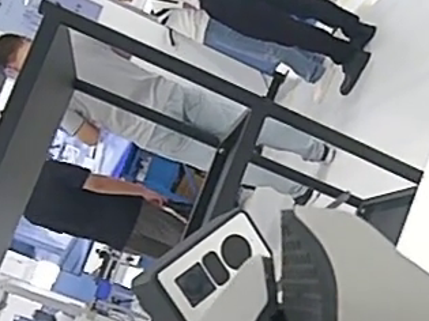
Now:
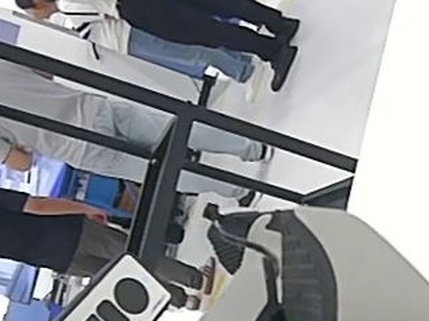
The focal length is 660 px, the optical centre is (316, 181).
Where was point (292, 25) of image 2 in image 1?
[368, 31]
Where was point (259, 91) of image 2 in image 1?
[328, 93]
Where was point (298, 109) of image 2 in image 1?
[365, 114]
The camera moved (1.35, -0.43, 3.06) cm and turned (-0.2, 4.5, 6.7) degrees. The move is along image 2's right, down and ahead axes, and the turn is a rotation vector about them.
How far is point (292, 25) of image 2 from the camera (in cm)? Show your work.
In image 1: (368, 31)
Lens distortion: small
With the camera's turn undone = (368, 31) rotated by (0.2, -4.5, -6.7) degrees = (298, 27)
Parallax in x = 298 - 292 = 6 px, too small to triangulate
Depth ≈ 438.5 cm
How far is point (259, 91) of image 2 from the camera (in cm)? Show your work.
In image 1: (328, 93)
Lens distortion: small
With the camera's turn undone = (328, 93) rotated by (0.2, -4.5, -6.7) degrees = (266, 93)
Parallax in x = 266 - 259 = 7 px, too small to triangulate
Depth ≈ 489.4 cm
